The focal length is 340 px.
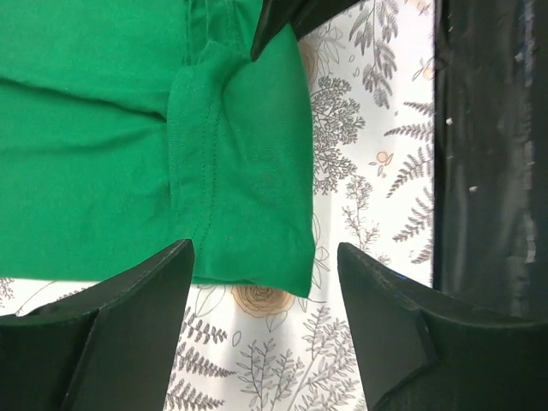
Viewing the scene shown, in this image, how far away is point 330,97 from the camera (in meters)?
0.227

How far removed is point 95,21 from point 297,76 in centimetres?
13.3

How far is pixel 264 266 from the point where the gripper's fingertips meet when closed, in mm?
35

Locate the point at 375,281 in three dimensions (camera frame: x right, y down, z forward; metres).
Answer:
(0.032, 0.021, 0.099)

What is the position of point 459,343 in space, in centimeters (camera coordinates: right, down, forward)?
(3.2, 2.3, 5.6)

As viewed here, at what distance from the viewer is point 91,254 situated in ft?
0.621

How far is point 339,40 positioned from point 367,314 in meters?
0.197

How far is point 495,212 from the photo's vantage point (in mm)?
237

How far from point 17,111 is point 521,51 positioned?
0.349 m

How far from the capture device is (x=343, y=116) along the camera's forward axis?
0.227 metres

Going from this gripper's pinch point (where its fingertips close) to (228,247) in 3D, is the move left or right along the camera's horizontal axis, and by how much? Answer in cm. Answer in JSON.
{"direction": "left", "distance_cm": 2.0}

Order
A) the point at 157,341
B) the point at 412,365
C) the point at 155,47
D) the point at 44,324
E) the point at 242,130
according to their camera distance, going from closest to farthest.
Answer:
1. the point at 44,324
2. the point at 412,365
3. the point at 157,341
4. the point at 242,130
5. the point at 155,47

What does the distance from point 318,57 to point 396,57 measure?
0.191 feet

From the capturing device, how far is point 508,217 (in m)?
0.238

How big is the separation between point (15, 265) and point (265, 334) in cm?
14.9

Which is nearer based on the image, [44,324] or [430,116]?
[44,324]

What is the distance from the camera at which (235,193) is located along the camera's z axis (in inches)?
7.22

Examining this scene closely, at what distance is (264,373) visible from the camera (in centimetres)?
20.4

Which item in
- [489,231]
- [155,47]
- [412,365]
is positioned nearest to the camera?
[412,365]

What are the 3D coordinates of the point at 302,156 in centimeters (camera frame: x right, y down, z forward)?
(1.9, -2.8, 17.8)

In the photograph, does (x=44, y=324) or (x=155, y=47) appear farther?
(x=155, y=47)

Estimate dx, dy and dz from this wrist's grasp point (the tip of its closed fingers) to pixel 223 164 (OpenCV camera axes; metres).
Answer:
(-0.022, -0.042, 0.032)

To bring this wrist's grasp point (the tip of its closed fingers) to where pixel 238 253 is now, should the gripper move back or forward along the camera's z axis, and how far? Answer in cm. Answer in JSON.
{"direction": "forward", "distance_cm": 3.3}

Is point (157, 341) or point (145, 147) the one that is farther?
point (145, 147)

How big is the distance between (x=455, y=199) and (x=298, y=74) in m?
0.144

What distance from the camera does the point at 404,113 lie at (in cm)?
23.4

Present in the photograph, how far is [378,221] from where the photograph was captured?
22.3 cm
